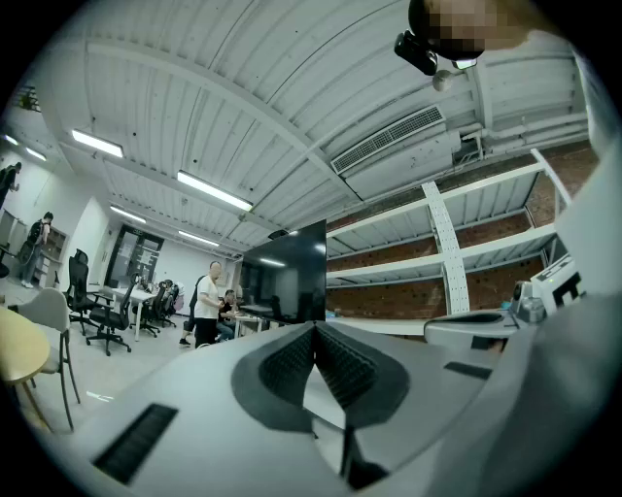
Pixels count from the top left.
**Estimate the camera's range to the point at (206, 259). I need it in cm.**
Approximately 438.6 cm.

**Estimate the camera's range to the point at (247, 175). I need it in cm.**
It's about 203.0 cm away.

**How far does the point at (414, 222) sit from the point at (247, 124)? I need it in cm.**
Just about 203.3 cm.

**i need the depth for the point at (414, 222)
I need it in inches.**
Somewhere near 44.5 in.

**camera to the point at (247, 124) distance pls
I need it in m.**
The camera is 1.290 m from the point at (247, 124).

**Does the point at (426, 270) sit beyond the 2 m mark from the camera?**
no

